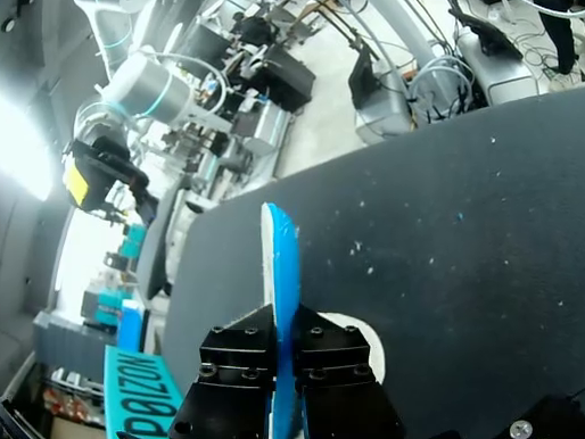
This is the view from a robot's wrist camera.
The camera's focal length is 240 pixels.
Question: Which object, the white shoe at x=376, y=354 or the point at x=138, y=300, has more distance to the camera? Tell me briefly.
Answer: That would be the point at x=138, y=300.

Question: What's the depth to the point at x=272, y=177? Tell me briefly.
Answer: Roughly 72.5 inches.

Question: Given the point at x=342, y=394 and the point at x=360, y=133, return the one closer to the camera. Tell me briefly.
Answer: That would be the point at x=342, y=394.

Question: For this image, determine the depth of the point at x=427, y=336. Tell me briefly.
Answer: Depth: 4.7 inches.

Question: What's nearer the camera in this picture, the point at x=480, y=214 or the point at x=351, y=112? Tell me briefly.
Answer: Closer: the point at x=480, y=214

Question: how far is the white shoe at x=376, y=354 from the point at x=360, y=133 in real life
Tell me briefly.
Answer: Close to 36.9 inches.

